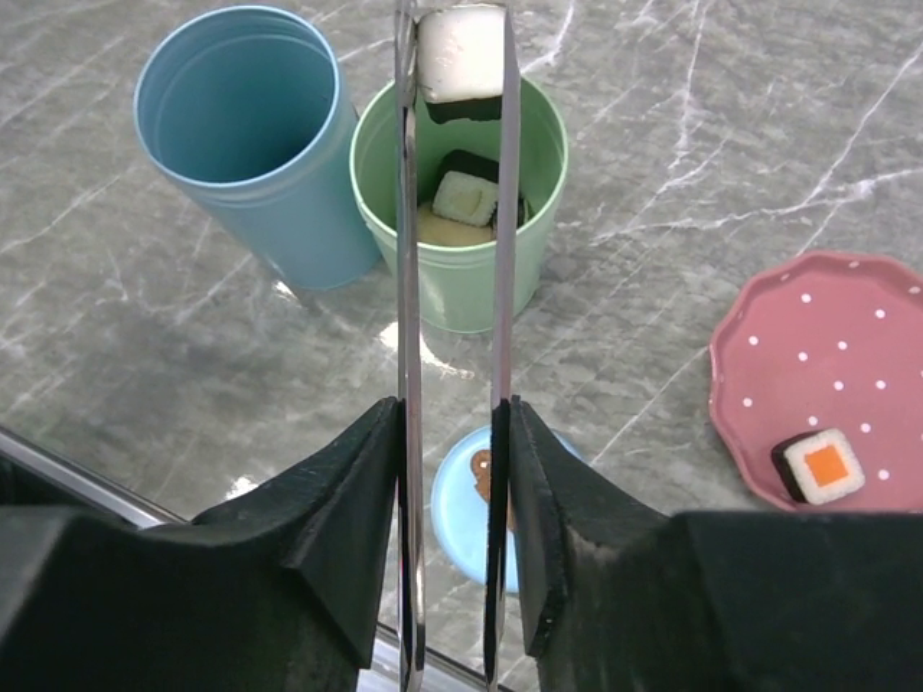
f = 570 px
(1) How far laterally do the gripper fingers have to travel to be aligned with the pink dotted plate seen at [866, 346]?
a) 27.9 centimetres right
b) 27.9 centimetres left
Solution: a
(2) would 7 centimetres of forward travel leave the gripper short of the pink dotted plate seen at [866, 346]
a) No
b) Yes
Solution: b
